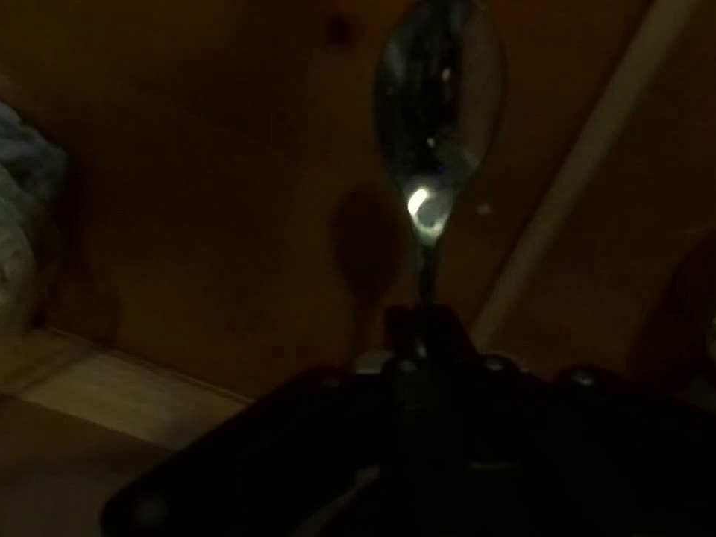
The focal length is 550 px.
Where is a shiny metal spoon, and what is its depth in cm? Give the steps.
Position in the image: (437, 88)
Edge pixels: (382, 152), (485, 152)
Span in pixels = 485 - 382 = 103 px
Actual span ~ 2.6 cm
Distance from the camera = focal length * actual span / span in pixels = 550 * 2.6 / 103 = 13.9 cm
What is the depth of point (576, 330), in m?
0.261
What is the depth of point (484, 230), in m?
0.236
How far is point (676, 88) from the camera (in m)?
0.195
